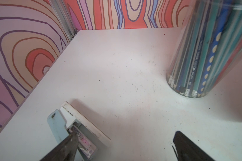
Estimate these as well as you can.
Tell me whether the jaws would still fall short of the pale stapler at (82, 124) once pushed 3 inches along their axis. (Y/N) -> N
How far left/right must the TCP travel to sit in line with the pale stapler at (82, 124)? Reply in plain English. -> The sideways correction needed to align the end effector with the pale stapler at (82, 124) is 2.5 inches to the left.
